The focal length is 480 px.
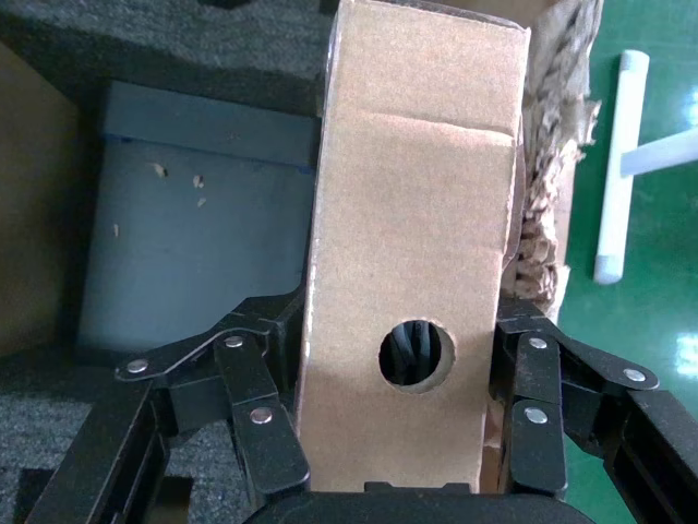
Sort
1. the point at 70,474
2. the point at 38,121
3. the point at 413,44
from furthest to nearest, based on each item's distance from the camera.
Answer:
1. the point at 38,121
2. the point at 413,44
3. the point at 70,474

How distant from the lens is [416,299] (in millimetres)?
123

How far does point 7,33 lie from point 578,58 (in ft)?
1.036

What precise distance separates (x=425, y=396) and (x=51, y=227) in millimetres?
354

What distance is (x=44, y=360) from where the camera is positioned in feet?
1.139

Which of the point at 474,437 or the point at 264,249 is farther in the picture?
the point at 264,249

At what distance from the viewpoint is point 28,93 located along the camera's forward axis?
0.327 meters

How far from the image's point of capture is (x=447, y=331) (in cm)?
12.4

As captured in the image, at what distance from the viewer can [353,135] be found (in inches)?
4.72

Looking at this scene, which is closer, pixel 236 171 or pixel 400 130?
pixel 400 130

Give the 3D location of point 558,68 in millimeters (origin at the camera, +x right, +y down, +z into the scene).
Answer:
(80, -74, 179)

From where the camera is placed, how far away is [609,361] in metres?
0.108

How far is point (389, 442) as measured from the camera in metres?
0.125

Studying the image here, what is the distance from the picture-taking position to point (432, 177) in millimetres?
121

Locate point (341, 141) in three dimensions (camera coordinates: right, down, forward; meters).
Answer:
(-0.002, -0.030, 0.120)

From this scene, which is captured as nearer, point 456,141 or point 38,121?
point 456,141

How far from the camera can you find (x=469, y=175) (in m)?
0.122

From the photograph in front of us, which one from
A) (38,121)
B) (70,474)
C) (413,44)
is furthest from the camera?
(38,121)

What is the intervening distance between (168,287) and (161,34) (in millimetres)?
185

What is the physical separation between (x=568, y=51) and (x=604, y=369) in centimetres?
12.8

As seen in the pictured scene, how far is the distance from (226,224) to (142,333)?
4.29 inches

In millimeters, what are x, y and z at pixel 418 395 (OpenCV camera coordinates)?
(18, 35, 124)

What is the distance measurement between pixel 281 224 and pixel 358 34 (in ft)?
0.909
